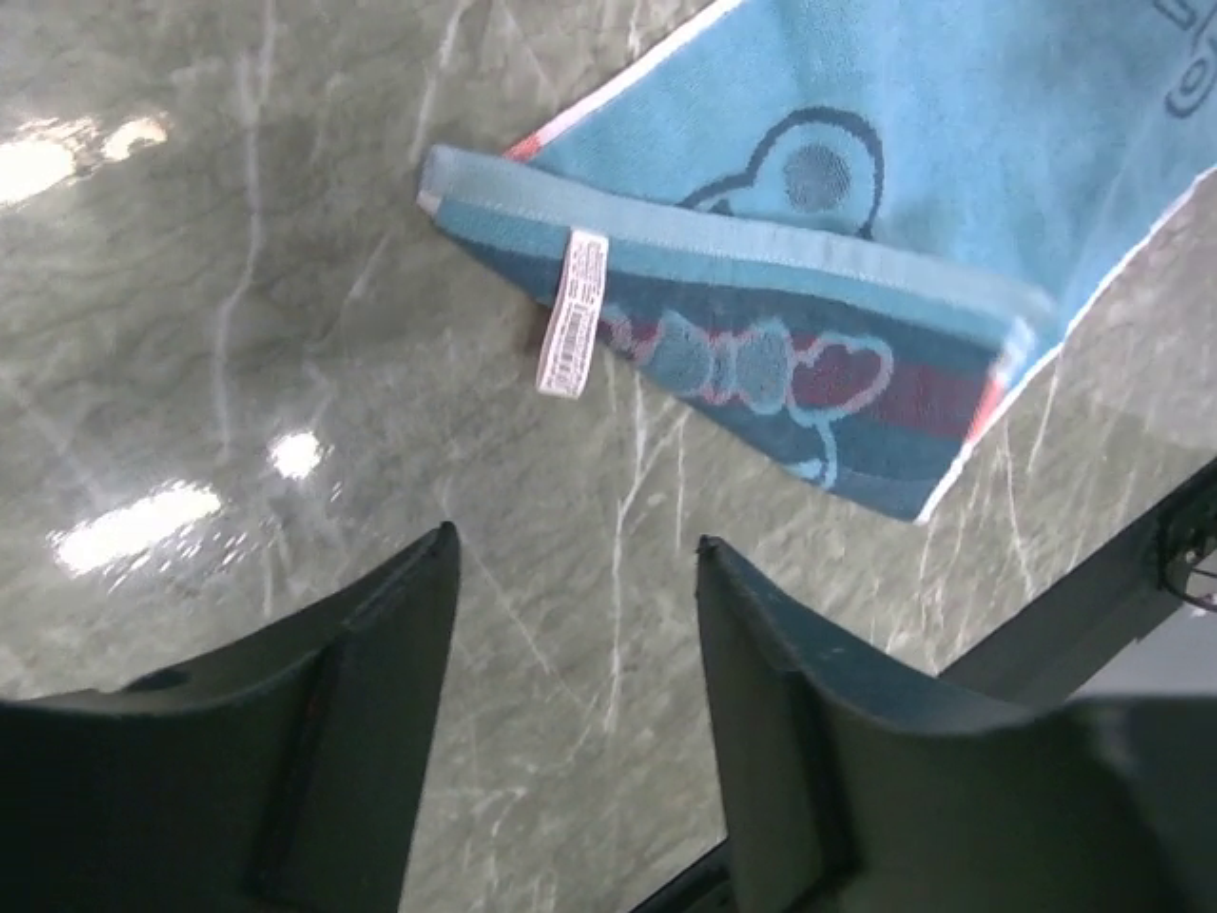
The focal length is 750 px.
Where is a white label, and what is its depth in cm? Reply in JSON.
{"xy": [567, 347], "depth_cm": 23.9}
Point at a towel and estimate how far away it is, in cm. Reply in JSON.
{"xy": [864, 208], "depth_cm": 31.4}
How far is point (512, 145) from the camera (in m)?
0.235
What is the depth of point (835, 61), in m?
0.285
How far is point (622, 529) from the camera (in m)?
0.303
